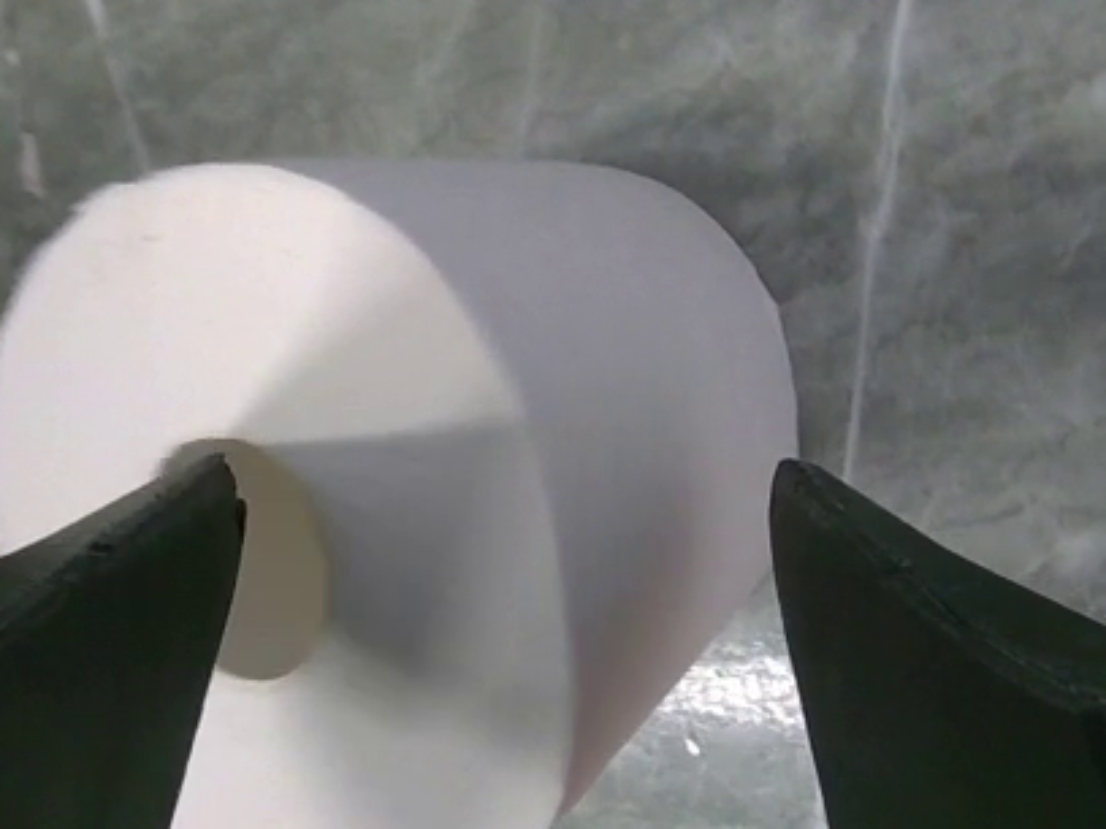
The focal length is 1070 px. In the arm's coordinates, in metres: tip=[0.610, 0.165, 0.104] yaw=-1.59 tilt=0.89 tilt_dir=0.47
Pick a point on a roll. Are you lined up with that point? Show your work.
Roll: pixel (492, 388)
Where the gripper would land if lowered vertically: (501, 487)
Offset right in the image: about 0.013 m
Offset up in the image: about 0.018 m
Image right, in the arm's axes = (cos(yaw), sin(yaw)) = (cos(-1.59), sin(-1.59)) = (-0.019, -1.000)
Image up, in the arm's axes = (-sin(yaw), cos(yaw)) = (1.000, -0.019)
Move = offset right * image right + offset up * image up = 0.013 * (-0.019, -1.000) + 0.018 * (1.000, -0.019) = (0.018, -0.013) m
Target = tip + move = (0.610, 0.165) + (0.018, -0.013) = (0.628, 0.152) m
Length of the move = sqrt(0.018^2 + (-0.013)^2) = 0.022 m
Lined up (within 0.02 m)? 0.022 >= 0.02, so no
